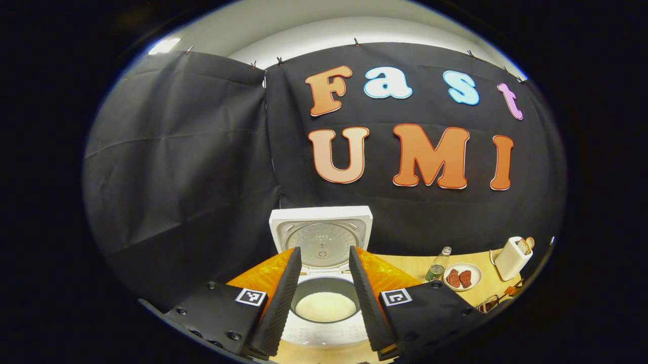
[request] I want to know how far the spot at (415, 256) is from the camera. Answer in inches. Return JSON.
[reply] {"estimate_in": 26.6}
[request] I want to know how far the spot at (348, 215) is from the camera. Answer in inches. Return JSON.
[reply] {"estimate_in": 13.1}
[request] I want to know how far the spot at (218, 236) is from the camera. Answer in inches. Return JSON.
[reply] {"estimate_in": 24.9}
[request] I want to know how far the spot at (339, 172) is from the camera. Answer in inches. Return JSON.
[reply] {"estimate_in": 32.1}
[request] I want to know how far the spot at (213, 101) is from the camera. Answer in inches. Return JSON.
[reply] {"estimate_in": 23.1}
